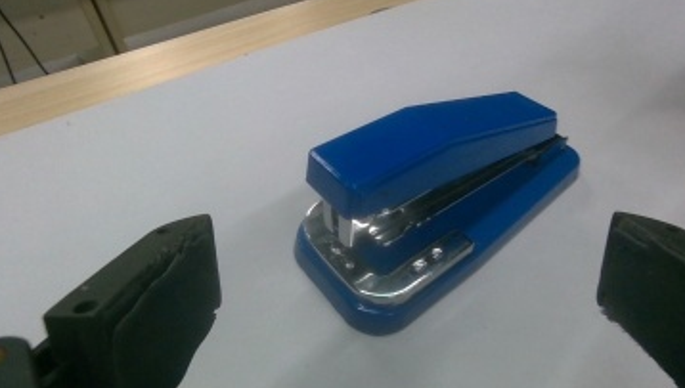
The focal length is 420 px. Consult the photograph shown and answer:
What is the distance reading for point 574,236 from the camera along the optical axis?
6.61 inches

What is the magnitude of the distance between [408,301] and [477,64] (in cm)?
18.9

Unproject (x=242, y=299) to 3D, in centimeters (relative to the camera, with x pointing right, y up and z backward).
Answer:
(-3.7, -3.9, -15.4)

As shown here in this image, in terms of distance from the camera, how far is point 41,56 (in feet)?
3.74

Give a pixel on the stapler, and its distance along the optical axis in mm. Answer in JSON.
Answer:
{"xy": [437, 205], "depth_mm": 149}

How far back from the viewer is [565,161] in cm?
18.6

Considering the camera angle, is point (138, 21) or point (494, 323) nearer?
point (494, 323)

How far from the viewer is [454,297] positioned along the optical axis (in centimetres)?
15.1

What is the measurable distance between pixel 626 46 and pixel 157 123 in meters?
0.31

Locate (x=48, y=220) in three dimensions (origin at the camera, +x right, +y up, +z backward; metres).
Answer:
(-0.126, -0.012, -0.184)

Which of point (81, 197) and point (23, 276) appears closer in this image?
point (23, 276)

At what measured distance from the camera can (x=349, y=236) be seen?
132mm

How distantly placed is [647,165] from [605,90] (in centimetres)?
6.8

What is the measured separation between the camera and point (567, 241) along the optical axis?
16.6 cm

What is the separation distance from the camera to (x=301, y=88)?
251 mm

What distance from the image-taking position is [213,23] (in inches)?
54.46

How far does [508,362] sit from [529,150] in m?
0.09

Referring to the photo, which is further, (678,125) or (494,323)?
(678,125)
